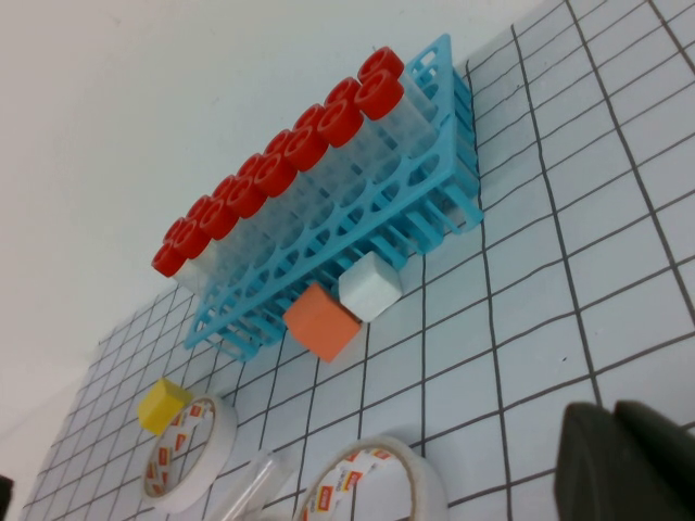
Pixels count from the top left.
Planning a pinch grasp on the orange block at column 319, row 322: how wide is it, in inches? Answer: Maybe 2 in.
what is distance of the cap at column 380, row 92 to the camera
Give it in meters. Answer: Somewhere near 0.41 m.
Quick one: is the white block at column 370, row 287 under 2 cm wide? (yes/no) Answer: No.
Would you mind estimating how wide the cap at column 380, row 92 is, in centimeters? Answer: Best guess: 3 cm.
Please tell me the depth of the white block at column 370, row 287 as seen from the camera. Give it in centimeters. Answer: Estimated at 43 cm.
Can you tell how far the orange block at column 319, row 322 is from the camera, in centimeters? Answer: Somewhere near 43 cm.
